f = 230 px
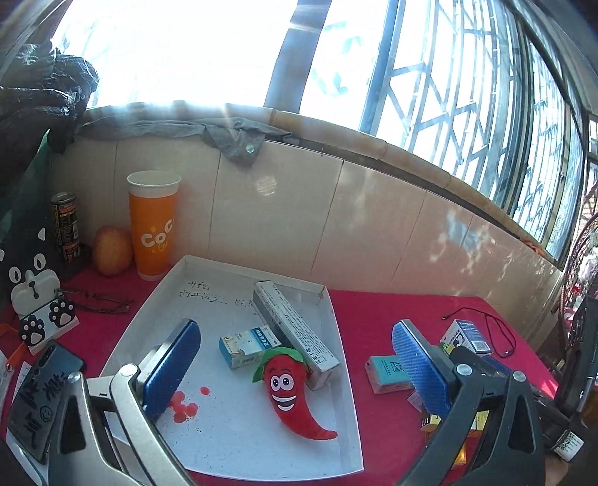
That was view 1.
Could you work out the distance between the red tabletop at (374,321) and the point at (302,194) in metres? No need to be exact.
0.27 m
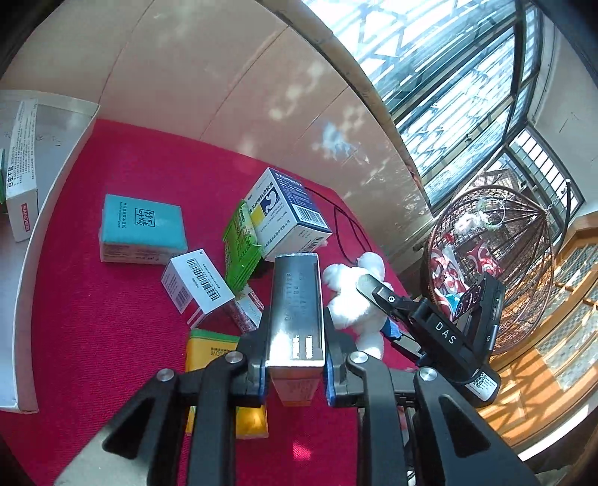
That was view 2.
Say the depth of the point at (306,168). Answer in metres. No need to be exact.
0.56 m
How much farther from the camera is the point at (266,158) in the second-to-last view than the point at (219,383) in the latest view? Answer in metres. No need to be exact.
0.27 m
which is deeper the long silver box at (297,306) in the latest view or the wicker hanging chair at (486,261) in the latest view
The wicker hanging chair
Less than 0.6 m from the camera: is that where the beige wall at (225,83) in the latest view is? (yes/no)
Yes
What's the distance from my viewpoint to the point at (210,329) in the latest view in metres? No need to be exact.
0.17 m
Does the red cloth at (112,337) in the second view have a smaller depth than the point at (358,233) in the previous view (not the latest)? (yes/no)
Yes
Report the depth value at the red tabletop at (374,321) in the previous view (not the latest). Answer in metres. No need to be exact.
0.40 m
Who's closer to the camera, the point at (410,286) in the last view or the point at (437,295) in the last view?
The point at (437,295) in the last view
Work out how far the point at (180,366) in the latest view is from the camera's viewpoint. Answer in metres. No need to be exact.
0.13 m
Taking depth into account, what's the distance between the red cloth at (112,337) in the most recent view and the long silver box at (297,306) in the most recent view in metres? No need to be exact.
0.13 m
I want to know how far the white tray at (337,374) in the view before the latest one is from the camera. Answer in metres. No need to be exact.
0.25 m
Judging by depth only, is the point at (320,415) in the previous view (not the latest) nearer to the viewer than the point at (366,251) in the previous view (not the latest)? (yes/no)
Yes
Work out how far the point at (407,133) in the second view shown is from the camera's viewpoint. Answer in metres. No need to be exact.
1.00 m
